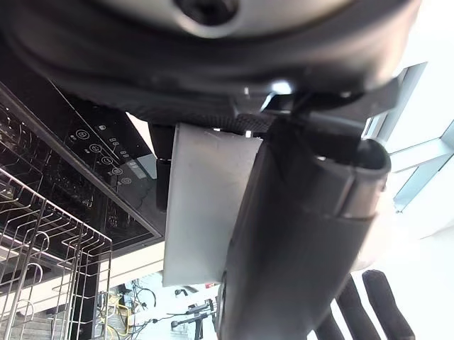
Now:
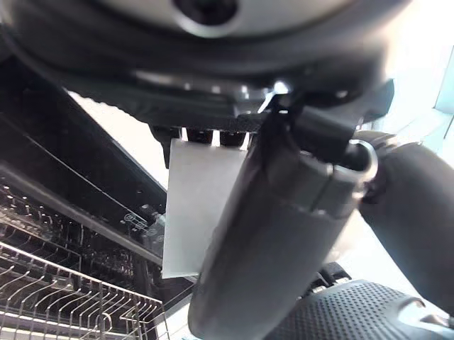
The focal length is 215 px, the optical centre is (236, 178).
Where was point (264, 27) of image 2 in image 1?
on the gripper
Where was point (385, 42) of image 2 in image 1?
on the gripper
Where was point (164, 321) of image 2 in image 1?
[108, 259]
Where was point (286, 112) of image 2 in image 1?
on the gripper
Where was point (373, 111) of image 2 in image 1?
on the gripper
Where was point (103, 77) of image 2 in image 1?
on the gripper
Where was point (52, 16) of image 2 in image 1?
on the gripper
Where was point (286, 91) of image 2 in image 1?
on the gripper
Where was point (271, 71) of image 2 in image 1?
on the gripper
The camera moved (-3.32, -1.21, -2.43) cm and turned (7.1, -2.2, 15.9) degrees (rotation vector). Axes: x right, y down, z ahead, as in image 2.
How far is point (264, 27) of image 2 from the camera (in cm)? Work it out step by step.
Match in image 1: it moves with the camera, so can't triangulate
Depth by eye ≈ 4.2 cm
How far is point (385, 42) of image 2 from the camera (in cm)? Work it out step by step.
Match in image 1: it moves with the camera, so can't triangulate
Depth by eye ≈ 4.5 cm
